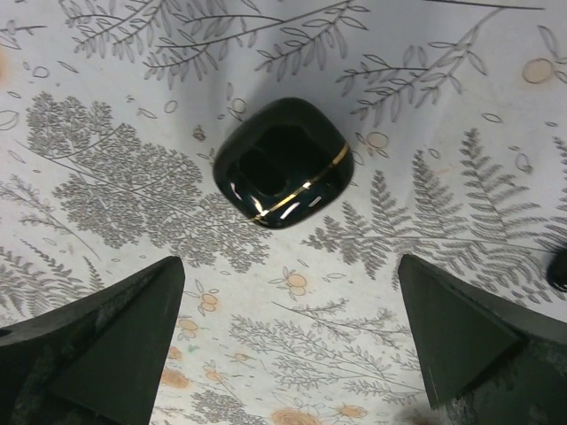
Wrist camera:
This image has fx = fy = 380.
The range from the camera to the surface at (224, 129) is 16 centimetres.
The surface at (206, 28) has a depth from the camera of 14 centimetres.
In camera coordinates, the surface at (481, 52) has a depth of 12 centimetres.
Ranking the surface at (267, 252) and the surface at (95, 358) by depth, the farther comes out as the surface at (267, 252).
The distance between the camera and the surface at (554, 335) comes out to 7 centimetres.
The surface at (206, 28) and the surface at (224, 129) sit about 4 centimetres from each other.
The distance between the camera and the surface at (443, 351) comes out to 11 centimetres.
